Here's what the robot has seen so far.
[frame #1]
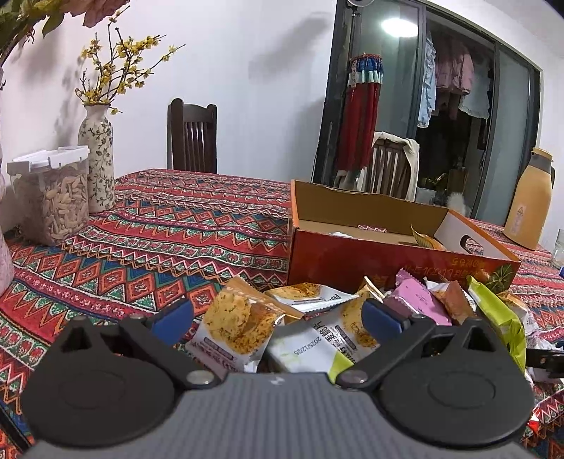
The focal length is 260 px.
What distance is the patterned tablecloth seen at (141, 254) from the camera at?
~29.6cm.

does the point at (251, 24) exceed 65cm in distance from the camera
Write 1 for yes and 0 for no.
1

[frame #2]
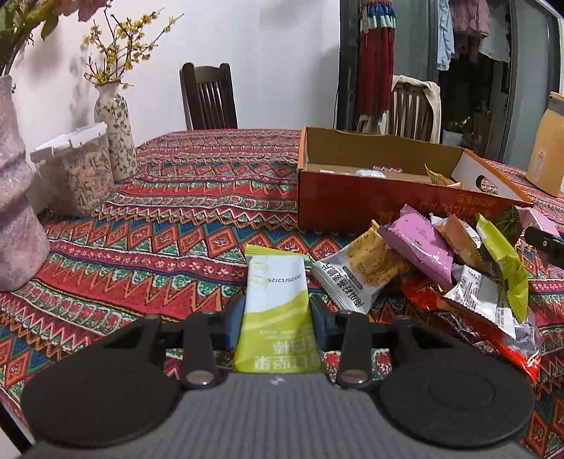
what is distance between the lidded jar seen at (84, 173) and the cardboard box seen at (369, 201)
~39.6cm.

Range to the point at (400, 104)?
~142.0cm.

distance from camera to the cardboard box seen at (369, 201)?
~26.3cm.

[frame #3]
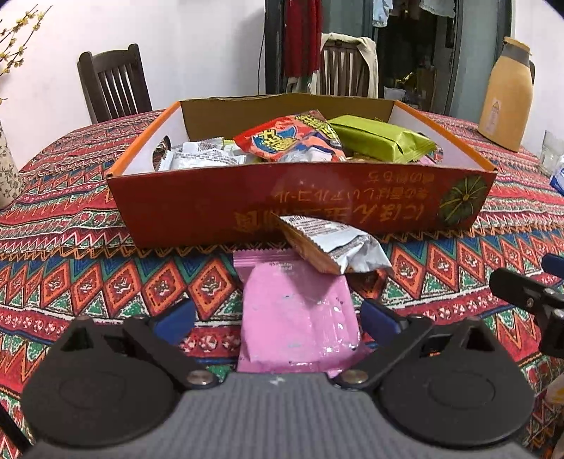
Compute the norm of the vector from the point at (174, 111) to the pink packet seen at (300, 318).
~29.7cm.

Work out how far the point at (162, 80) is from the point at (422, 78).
~357.1cm.

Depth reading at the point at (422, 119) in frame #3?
~28.6cm.

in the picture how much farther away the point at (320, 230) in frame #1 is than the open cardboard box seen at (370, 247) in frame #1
~20.0cm.

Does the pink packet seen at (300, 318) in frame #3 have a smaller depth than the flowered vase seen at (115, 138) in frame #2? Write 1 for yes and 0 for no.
1

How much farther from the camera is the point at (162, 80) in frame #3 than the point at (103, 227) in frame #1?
85.9cm.

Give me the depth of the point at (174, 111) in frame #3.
~29.4cm.

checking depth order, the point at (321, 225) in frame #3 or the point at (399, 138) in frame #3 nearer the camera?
The point at (321, 225) in frame #3.

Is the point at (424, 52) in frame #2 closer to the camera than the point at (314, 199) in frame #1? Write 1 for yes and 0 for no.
0

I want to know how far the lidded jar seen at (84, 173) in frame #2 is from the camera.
~31.3cm.

